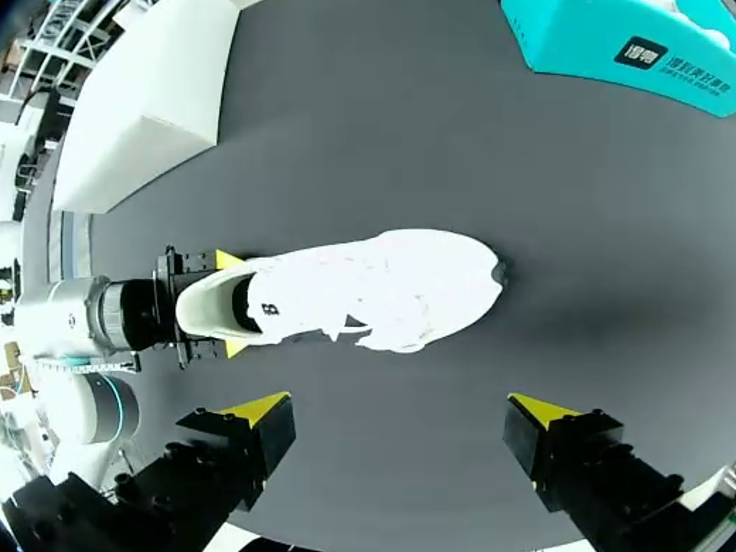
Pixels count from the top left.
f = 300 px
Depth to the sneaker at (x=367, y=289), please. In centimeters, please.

22.3 centimeters

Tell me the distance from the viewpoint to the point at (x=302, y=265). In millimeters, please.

230 millimeters

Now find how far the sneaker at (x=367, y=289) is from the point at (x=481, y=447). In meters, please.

0.232 meters

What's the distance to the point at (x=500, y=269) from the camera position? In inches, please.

8.8 inches

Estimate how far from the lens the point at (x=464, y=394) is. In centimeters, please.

28.3 centimeters

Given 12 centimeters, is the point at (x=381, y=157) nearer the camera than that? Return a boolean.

false

